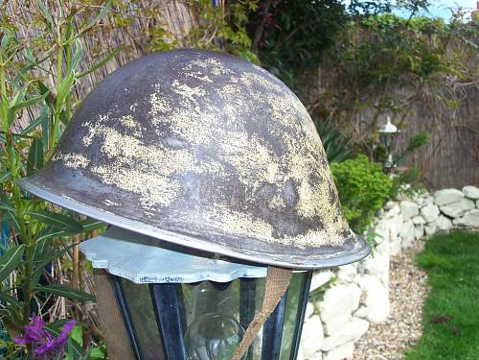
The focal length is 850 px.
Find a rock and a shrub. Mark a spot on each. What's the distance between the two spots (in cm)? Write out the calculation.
Rock: at (338, 306), depth ~ 350.4 cm
Shrub: at (361, 189), depth ~ 373.9 cm
Gap across the image ~ 49.9 cm
Depth gap = 373.9 - 350.4 = 23.5 cm
Total distance = sqrt(gap across the image**2 + depth gap**2) = sqrt(49.9**2 + 23.5**2) = 55.2 cm
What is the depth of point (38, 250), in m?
2.200
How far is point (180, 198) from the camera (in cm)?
188.8
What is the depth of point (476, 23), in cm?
512.9
